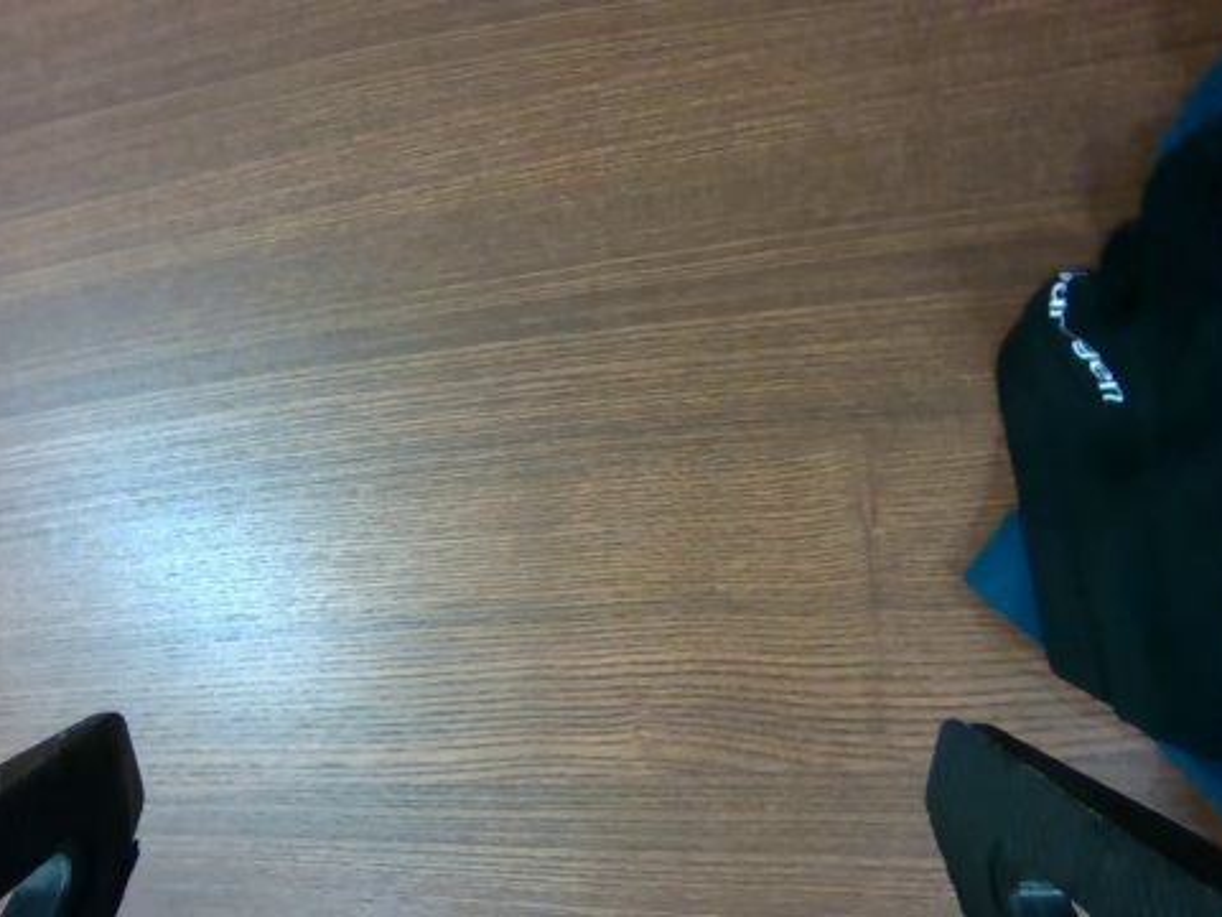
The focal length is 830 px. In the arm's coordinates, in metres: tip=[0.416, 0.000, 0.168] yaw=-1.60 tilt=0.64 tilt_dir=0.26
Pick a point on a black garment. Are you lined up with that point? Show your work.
Black garment: pixel (1185, 370)
Where the gripper would land if it went straight down: (669, 664)
Gap right in the image: about 0.140 m
Gap up in the image: about 0.080 m
Image right, in the arm's axes = (cos(yaw), sin(yaw)) = (cos(-1.60), sin(-1.60)) = (-0.029, -1.000)
Image up, in the arm's axes = (-sin(yaw), cos(yaw)) = (1.000, -0.029)
Move = gap right * image right + gap up * image up = 0.140 * (-0.029, -1.000) + 0.080 * (1.000, -0.029) = (0.076, -0.142) m
Goal = tip + move = (0.416, 0.000) + (0.076, -0.142) = (0.492, -0.142) m
Distance to move = sqrt(0.076^2 + (-0.142)^2) = 0.161 m
Lined up (within 0.02 m)? 0.161 >= 0.02, so no
